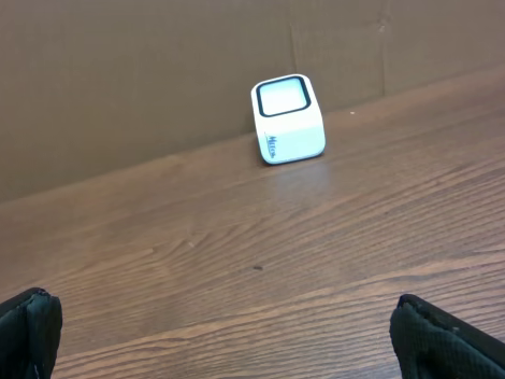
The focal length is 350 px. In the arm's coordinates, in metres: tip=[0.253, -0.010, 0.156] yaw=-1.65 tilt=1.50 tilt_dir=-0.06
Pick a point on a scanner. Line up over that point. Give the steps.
Scanner: at (287, 118)
Going straight down, the gripper lands: below the picture
Offset right in the picture ≈ 0.065 m
Offset up in the picture ≈ 0.390 m
Picture right, in the arm's axes = (cos(yaw), sin(yaw)) = (cos(-1.65), sin(-1.65)) = (-0.079, -0.997)
Picture up, in the arm's axes = (-sin(yaw), cos(yaw)) = (0.997, -0.079)
Move = offset right × picture right + offset up × picture up = 0.065 × (-0.079, -0.997) + 0.390 × (0.997, -0.079) = (0.384, -0.096) m
Target = tip + move = (0.253, -0.010) + (0.384, -0.096) = (0.637, -0.106) m
Length of the move = √(0.384² + (-0.096)²) = 0.396 m
Lined up before moving (within 0.02 m)? 0.396 ≥ 0.02, so no
